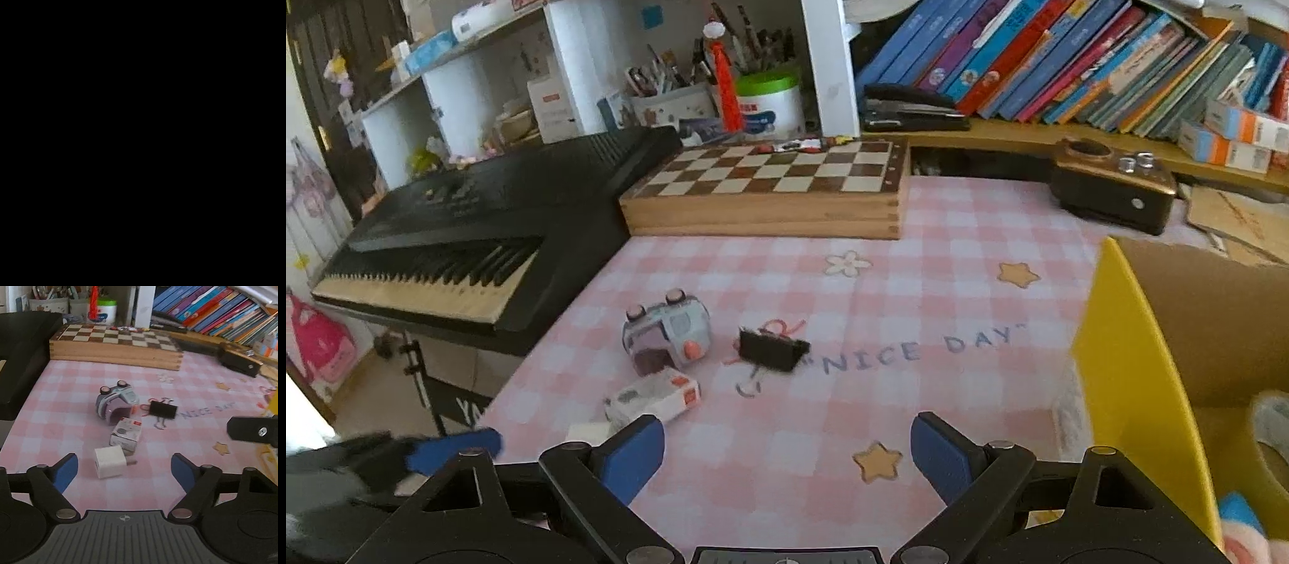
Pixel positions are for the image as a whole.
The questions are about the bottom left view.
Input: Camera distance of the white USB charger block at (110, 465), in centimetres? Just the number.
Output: 19.2
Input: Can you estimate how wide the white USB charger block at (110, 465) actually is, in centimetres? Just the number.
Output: 3.1
